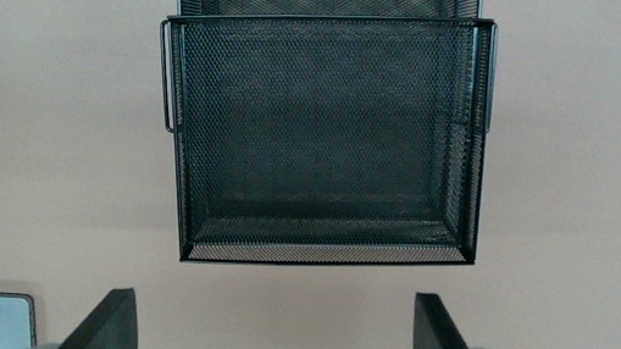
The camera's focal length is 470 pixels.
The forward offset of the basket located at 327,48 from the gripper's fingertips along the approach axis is 0.356 m.
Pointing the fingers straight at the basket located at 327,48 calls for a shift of 0.032 m to the right and 0.107 m up.
